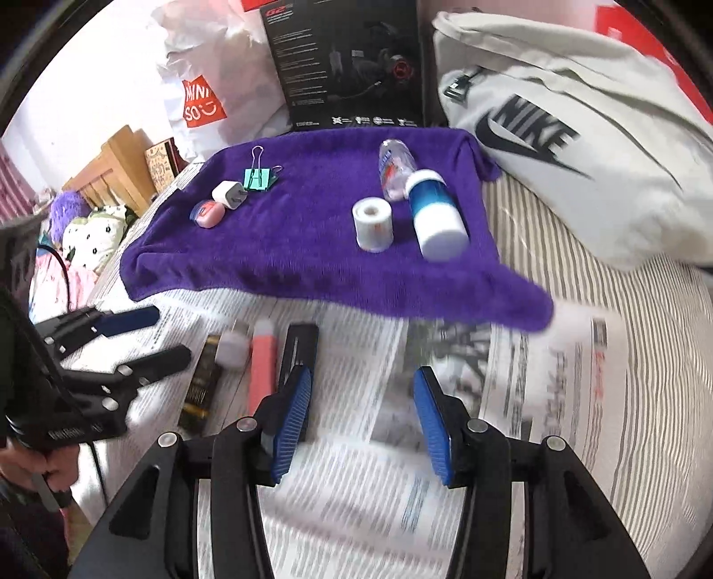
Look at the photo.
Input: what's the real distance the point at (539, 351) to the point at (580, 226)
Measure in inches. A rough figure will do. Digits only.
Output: 5
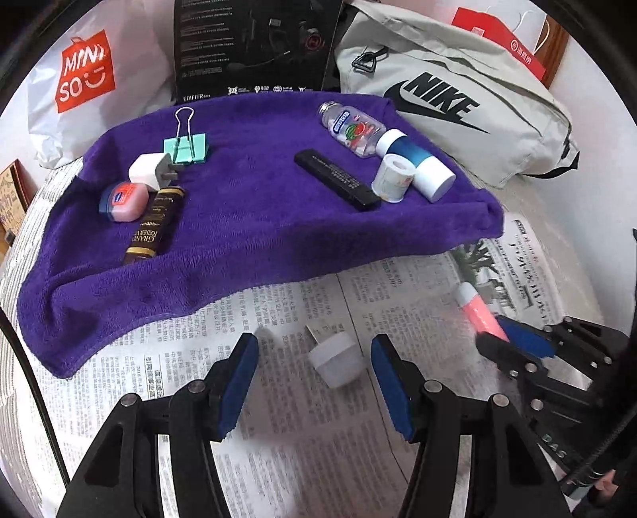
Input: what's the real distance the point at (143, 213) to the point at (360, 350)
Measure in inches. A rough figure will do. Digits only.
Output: 7
